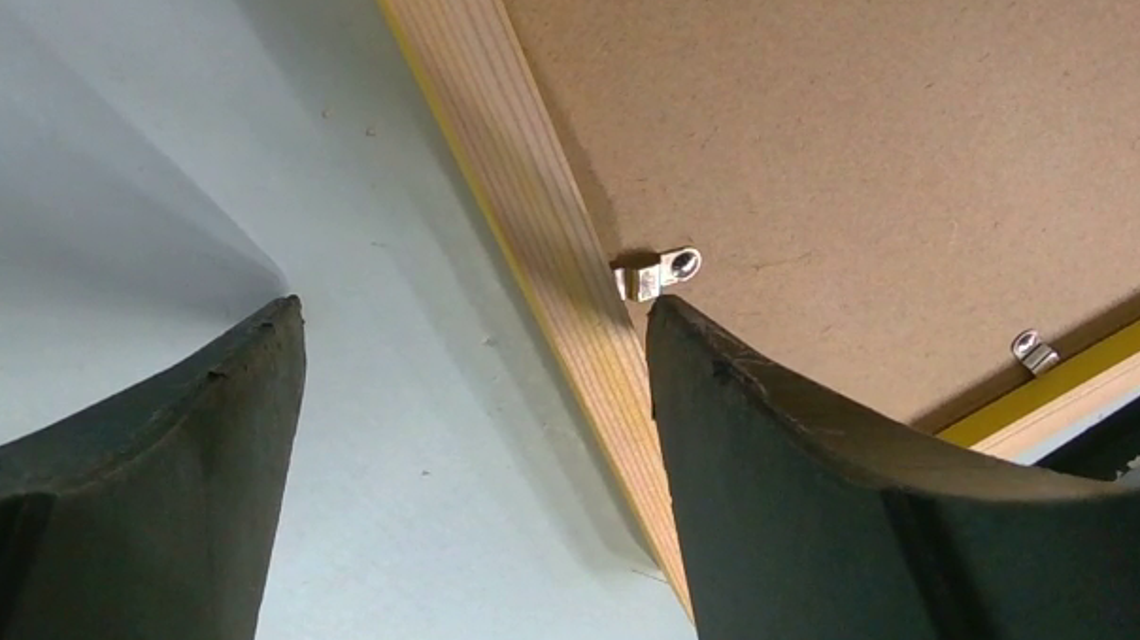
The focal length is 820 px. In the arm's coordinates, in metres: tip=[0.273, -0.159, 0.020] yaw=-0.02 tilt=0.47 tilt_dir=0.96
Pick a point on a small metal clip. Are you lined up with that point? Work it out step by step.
Small metal clip: at (659, 274)
Where the gripper would land: (456, 283)
Gap right in the picture: about 0.039 m
Gap up in the picture: about 0.001 m
Picture right, in the arm's axes = (cos(yaw), sin(yaw)) = (cos(-0.02), sin(-0.02)) = (1.000, -0.020)
Picture up, in the arm's axes = (-sin(yaw), cos(yaw)) = (0.020, 1.000)
Move = gap right * picture right + gap up * picture up = 0.039 * (1.000, -0.020) + 0.001 * (0.020, 1.000) = (0.039, 0.000) m
Goal = tip + move = (0.273, -0.159) + (0.039, 0.000) = (0.312, -0.159) m
Length of the move = sqrt(0.039^2 + 0.000^2) = 0.039 m
Lined up (within 0.02 m)? 0.039 >= 0.02, so no
